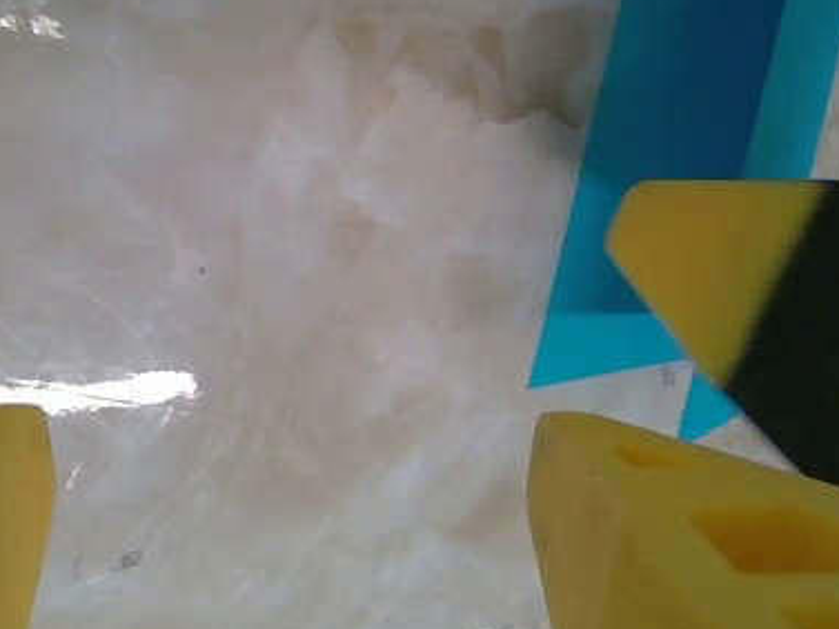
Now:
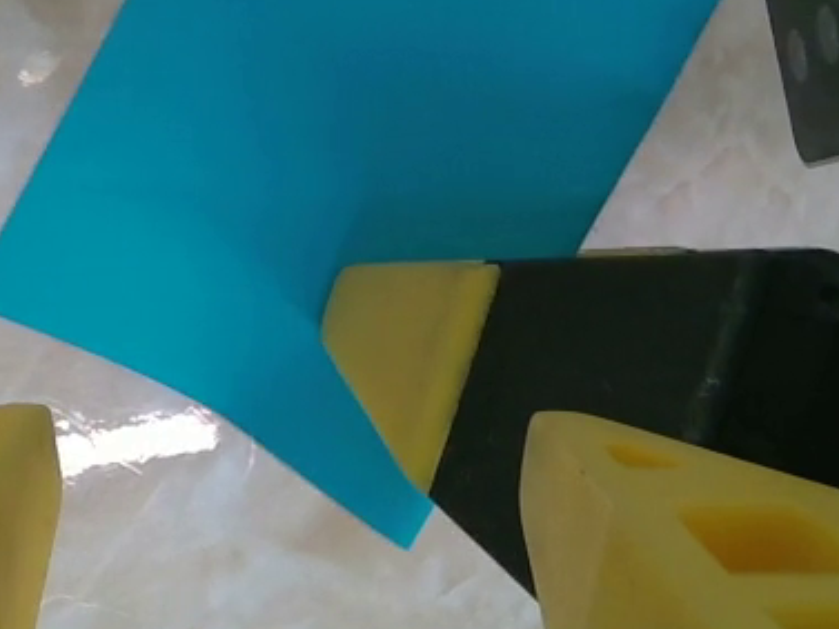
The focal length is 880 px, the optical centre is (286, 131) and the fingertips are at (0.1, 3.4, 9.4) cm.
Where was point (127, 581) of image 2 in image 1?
[322, 562]
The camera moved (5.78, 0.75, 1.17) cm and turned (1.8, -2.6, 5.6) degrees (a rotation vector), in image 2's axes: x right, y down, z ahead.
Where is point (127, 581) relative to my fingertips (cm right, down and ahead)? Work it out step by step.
In image 1: (322, 562)
Lens distortion: small
Corrected for the turn = (322, 562) rotated by (-1.8, 2.6, -5.6) degrees = (407, 591)
Shift in x = 407 - 127 = 280 px
Pixels from centre = 407 - 286 = 121 px
Depth = (focal length × move right - pixels from centre × move ahead) / shift = (880 × 5.78 - 121 × 1.17) / 280 = (5086.4 - 141.57) / 280 = 4944.83 / 280 = 17.7 cm
Right of the camera = (x - centre x) × depth / focal length = (127 - 286) × 17.7 / 880 = -3.2 cm
Down from the camera = (y - centre y) × depth / focal length = (581 - 131) × 17.7 / 880 = 9.1 cm
Offset = (right, down, depth) - fingertips = (-3.2, 9.1, 17.7) - (0.1, 3.4, 9.4) = (-3.3, 5.7, 8.3) cm
Between the fingers? no
